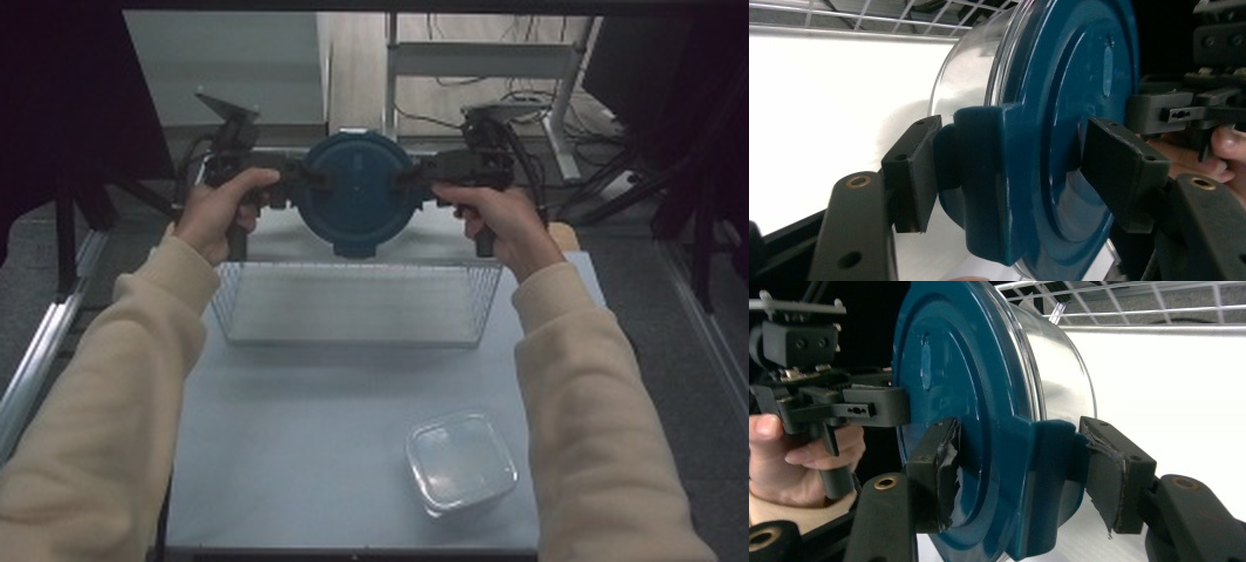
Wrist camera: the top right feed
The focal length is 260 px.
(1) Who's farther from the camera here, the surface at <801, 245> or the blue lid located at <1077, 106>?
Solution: the blue lid located at <1077, 106>
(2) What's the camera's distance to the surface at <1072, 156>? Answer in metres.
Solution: 0.107 m
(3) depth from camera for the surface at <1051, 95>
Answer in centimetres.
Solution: 9.0 cm
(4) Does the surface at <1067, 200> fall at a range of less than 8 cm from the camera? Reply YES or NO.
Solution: NO
